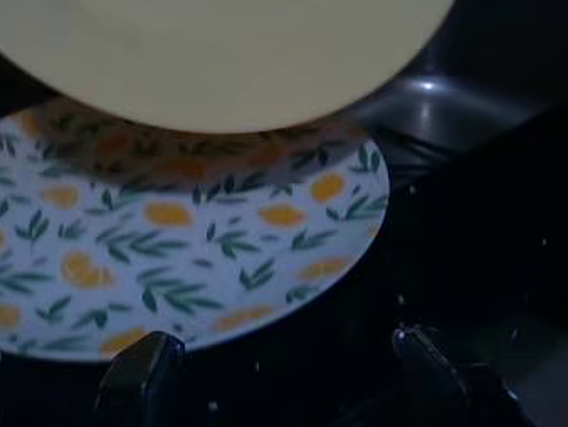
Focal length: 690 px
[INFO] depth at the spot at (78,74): 22.2 centimeters
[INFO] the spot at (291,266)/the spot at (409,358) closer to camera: the spot at (409,358)
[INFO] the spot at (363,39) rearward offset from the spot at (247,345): 4.4 centimeters
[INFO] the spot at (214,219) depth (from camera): 26.0 centimeters
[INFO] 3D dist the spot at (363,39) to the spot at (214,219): 8.6 centimeters
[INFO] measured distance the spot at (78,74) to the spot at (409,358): 16.2 centimeters
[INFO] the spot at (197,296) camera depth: 22.4 centimeters
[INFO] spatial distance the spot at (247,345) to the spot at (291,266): 3.6 centimeters
